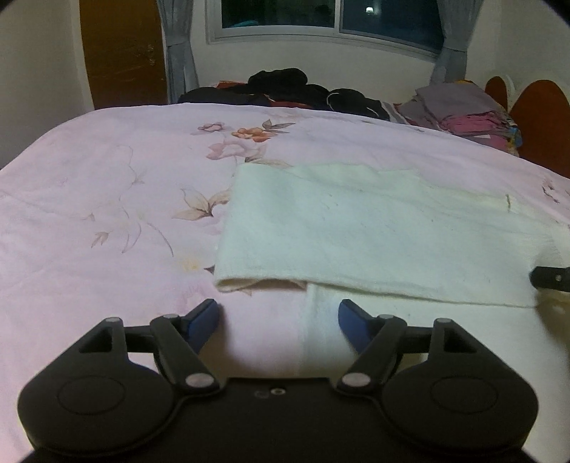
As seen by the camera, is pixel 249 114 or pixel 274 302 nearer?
pixel 274 302

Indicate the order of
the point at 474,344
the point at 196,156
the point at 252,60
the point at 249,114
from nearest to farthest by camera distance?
1. the point at 474,344
2. the point at 196,156
3. the point at 249,114
4. the point at 252,60

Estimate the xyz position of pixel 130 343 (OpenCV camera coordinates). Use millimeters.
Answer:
(-58, 40, 87)

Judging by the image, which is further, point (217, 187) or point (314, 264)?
point (217, 187)

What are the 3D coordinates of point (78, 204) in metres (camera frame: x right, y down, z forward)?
(-0.213, -0.039, 0.223)

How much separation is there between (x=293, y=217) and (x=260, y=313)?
0.085 meters

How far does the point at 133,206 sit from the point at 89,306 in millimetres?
114

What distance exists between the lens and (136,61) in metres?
1.456

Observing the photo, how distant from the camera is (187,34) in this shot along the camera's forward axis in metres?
1.303

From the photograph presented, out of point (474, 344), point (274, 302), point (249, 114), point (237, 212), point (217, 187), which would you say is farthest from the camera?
point (249, 114)

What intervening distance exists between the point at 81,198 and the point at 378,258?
0.299m

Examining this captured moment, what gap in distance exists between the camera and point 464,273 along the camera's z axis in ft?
0.558

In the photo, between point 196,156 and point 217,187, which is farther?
point 196,156

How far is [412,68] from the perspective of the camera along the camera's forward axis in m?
1.361

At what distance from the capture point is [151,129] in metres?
0.355

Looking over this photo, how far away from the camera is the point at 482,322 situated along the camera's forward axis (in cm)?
13.9

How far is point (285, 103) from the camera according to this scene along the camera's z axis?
1034mm

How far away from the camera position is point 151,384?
54mm

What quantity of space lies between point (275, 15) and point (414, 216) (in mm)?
1846

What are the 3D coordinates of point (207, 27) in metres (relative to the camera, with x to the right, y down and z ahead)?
(-0.485, -1.466, 1.328)

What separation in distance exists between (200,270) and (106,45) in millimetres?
2363

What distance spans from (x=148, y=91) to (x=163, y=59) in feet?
0.969

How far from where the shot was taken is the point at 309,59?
4.775 feet
